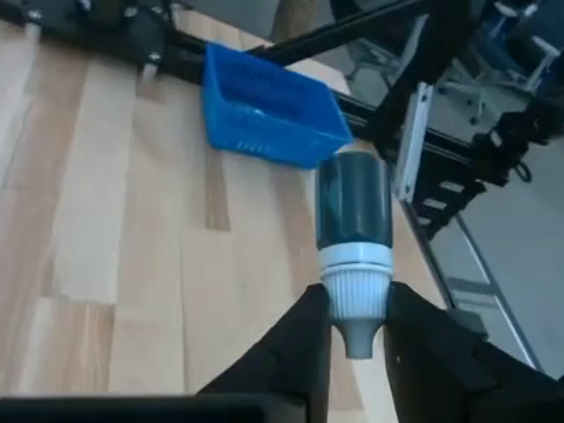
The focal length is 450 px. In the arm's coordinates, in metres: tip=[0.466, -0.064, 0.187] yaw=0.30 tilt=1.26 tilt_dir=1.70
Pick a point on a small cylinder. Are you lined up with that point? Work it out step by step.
Small cylinder: pixel (355, 228)
Where the gripper would land if it went straight down: (360, 302)
Error right in the image ~ -0.009 m
Error up in the image ~ 0.008 m
Image right, in the arm's axes = (cos(yaw), sin(yaw)) = (cos(0.30), sin(0.30)) = (0.955, 0.296)
Image up, in the arm's axes = (-sin(yaw), cos(yaw)) = (-0.296, 0.955)
Move = error right * image right + error up * image up = -0.009 * (0.955, 0.296) + 0.008 * (-0.296, 0.955) = (-0.011, 0.005) m
Target = tip + move = (0.466, -0.064) + (-0.011, 0.005) = (0.455, -0.059) m
Length of the move = sqrt((-0.011)**2 + 0.005**2) = 0.012 m
Lined up (within 0.02 m)? 0.012 < 0.02, so yes
